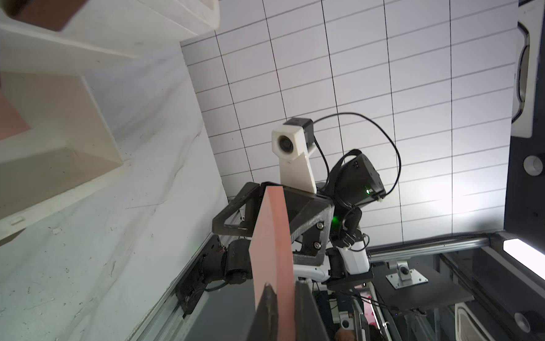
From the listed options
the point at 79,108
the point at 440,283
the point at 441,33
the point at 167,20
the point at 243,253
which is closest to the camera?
the point at 167,20

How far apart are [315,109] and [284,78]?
0.450ft

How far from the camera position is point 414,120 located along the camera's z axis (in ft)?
2.124

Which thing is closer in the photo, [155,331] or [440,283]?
[155,331]

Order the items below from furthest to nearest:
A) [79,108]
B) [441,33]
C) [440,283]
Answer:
[440,283]
[441,33]
[79,108]

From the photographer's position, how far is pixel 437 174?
26.70 inches

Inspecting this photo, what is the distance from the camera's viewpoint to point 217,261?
19.62 inches

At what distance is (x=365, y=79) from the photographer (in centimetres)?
64.0

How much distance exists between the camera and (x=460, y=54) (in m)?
0.583

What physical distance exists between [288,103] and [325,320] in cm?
81.6

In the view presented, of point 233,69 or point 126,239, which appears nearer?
point 126,239

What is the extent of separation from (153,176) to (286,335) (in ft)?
1.469

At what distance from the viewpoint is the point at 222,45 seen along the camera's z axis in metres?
0.666

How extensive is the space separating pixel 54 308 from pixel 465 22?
3.315ft

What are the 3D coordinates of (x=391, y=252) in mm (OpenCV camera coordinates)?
(444, 285, 746)

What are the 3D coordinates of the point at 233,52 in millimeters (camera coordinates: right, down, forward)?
(-121, -347, 668)

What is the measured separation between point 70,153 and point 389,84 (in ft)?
2.485

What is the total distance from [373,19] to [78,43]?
68.9 cm

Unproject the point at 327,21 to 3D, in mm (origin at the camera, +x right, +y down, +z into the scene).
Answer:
(164, -411, 612)

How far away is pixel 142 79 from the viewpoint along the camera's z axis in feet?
1.506

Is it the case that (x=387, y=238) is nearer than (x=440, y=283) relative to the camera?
No

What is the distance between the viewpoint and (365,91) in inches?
25.52

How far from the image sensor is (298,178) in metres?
0.230
